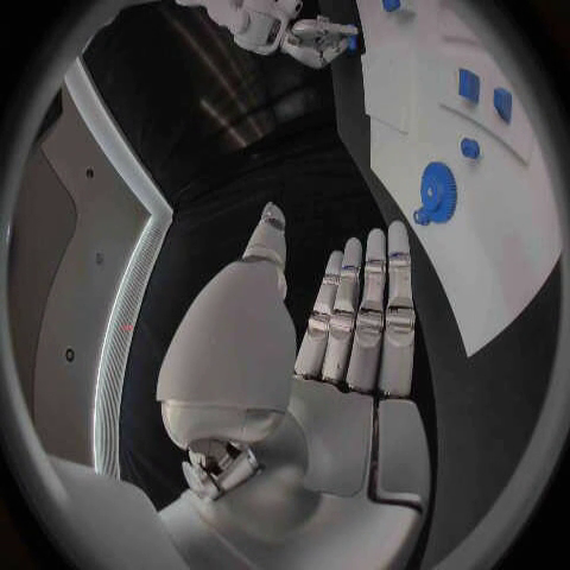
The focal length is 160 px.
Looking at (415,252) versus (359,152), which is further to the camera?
(359,152)

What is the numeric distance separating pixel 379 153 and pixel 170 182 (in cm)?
181.4

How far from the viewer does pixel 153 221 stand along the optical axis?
3.993ft

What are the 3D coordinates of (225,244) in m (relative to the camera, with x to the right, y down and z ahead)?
(-0.430, -0.229, 1.043)

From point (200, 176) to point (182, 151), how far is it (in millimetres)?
275

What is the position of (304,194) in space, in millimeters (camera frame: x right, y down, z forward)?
(116, -496, 1017)

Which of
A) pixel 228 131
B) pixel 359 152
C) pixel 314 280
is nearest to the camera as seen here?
pixel 359 152

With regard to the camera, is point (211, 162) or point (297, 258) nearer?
point (297, 258)

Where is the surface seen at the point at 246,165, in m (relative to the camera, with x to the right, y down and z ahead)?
(-0.385, -0.900, 1.317)

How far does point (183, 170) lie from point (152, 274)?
856 mm

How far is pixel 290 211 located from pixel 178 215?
1.340m

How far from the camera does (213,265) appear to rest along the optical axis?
0.998 meters

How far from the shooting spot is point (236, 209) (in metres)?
1.162

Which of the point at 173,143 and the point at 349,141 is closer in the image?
the point at 349,141

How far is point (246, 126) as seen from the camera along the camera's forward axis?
1.042 m

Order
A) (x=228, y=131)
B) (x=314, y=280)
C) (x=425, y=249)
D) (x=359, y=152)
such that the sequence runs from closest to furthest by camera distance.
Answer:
(x=425, y=249), (x=359, y=152), (x=314, y=280), (x=228, y=131)

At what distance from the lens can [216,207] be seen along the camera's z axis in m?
1.277

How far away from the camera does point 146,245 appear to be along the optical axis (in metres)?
1.158

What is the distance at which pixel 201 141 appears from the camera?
105.2cm

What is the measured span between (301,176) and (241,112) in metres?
0.642

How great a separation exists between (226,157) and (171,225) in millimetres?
852

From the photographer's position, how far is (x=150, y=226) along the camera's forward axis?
1183 millimetres

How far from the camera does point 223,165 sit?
1282 millimetres
